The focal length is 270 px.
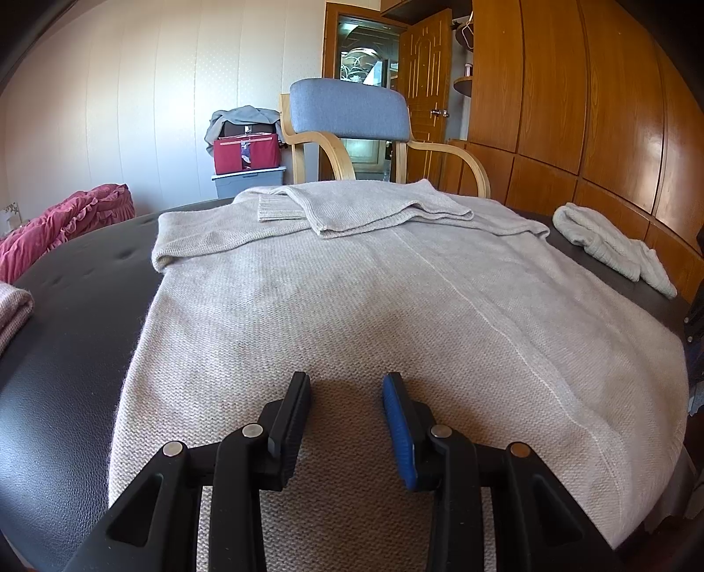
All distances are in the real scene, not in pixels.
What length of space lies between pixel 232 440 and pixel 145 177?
2696 millimetres

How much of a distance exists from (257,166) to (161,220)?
1.811 meters

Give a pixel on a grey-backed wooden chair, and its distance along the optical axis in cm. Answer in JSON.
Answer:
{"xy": [347, 105], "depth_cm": 72.6}

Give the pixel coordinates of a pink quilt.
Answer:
[66, 219]

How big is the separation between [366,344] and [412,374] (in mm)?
32

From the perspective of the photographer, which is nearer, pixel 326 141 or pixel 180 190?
pixel 326 141

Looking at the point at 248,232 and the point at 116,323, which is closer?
the point at 116,323

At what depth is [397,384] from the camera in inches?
4.10

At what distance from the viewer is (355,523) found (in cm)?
7.5

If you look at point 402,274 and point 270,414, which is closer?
point 270,414

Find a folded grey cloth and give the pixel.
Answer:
(611, 242)

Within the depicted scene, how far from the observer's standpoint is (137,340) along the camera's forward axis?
144 millimetres

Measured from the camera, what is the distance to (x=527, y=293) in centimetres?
19.9

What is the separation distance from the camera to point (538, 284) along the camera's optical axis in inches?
8.38

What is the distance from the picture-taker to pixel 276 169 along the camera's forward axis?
1815mm

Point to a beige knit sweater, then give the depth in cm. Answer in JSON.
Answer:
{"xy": [374, 299], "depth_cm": 18.8}

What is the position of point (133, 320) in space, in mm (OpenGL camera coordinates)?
(-161, -10, -159)

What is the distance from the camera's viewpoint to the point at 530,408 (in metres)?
0.112

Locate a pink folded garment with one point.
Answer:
(13, 308)

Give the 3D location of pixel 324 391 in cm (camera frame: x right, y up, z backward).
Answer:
(-1.0, -4.1, -12.7)

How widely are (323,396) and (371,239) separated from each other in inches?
7.27

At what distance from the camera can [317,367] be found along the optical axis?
138mm
